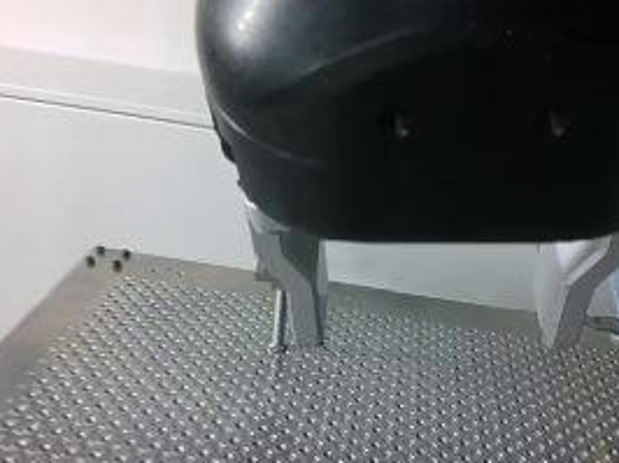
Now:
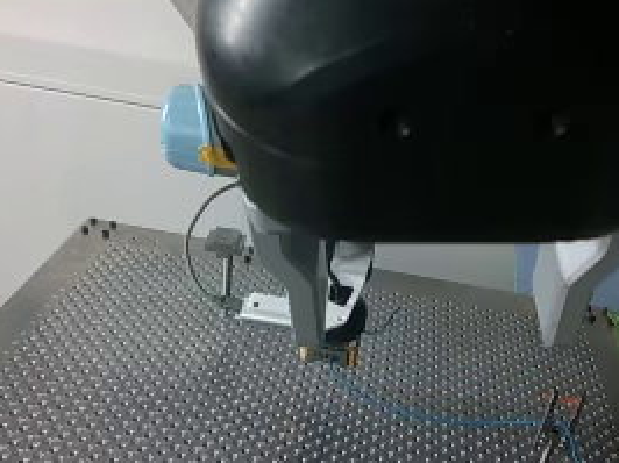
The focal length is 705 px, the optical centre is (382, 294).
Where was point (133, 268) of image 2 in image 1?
[155, 308]
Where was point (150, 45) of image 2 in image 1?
[163, 54]
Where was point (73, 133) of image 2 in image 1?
[75, 154]
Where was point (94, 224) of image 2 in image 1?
[101, 253]
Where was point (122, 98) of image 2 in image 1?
[132, 112]
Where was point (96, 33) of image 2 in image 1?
[102, 43]
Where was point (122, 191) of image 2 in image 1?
[132, 221]
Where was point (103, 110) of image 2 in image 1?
[111, 126]
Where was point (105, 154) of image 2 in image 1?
[113, 178]
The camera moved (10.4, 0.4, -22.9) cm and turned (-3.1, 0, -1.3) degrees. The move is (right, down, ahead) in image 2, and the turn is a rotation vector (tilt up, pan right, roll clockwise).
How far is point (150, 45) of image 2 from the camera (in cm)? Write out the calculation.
Same point in image 1: (163, 54)
Lens distortion: small
Corrected for the turn = (163, 54) rotated by (3.1, 0, 1.3) degrees = (165, 6)
Disparity in y = 6 − 45 = -39 px
Pixels from centre = 6 − 294 = -288 px
Depth = (focal length × move down − pixels from centre × move ahead) ÷ disparity = (705 × 0.4 − (-288) × (-22.9)) ÷ (-39) = (282 − 6595.2) ÷ (-39) = -6313.2 ÷ (-39) = 161.9 cm
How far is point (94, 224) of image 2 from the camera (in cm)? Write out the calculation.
Same point in image 1: (101, 253)
Lens distortion: small
Corrected for the turn = (101, 253) rotated by (3.1, 0, 1.3) degrees = (101, 208)
Disparity in y = 208 − 224 = -16 px
Pixels from centre = 208 − 294 = -86 px
Depth = (focal length × move down − pixels from centre × move ahead) ÷ disparity = (705 × 0.4 − (-86) × (-22.9)) ÷ (-16) = (282 − 1969.4) ÷ (-16) = -1687.4 ÷ (-16) = 105.5 cm
